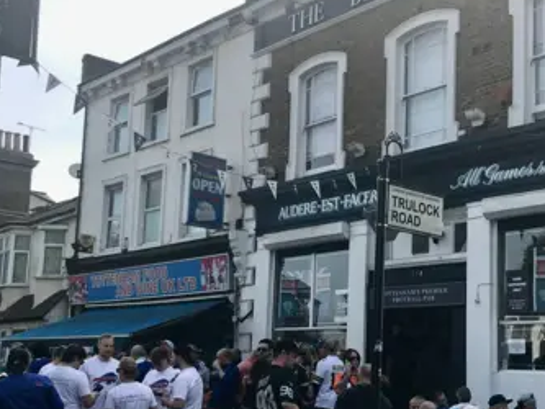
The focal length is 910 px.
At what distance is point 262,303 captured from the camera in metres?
17.0

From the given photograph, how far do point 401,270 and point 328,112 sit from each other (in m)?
3.80

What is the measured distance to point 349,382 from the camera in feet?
37.9

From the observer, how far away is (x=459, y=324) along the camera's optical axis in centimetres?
1337

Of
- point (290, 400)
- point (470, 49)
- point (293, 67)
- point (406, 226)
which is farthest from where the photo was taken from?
point (293, 67)

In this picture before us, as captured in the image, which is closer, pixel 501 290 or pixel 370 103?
pixel 501 290

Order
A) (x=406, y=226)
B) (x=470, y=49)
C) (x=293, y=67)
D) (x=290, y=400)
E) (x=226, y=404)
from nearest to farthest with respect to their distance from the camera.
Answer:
(x=406, y=226)
(x=290, y=400)
(x=226, y=404)
(x=470, y=49)
(x=293, y=67)

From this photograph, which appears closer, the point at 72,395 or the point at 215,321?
the point at 72,395

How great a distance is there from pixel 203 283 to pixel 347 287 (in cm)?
477

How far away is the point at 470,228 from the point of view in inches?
514

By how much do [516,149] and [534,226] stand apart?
43.8 inches

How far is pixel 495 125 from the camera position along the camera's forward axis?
42.9ft

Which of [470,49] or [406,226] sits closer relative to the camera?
[406,226]

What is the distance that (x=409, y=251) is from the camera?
14.1 metres

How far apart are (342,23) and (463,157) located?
4.22 m

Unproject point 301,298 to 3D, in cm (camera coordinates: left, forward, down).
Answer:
(-54, 1646, 170)

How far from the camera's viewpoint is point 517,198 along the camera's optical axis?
1235cm

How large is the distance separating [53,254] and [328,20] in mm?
16670

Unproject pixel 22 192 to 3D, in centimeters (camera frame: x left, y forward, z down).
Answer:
(1026, 3859, -52)

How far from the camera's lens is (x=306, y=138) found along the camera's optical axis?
55.7 feet

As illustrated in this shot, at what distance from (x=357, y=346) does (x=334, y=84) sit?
4.90 meters

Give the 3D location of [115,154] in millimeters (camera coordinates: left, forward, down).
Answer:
(4003, 23754, -1285)

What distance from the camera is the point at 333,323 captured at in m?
15.7
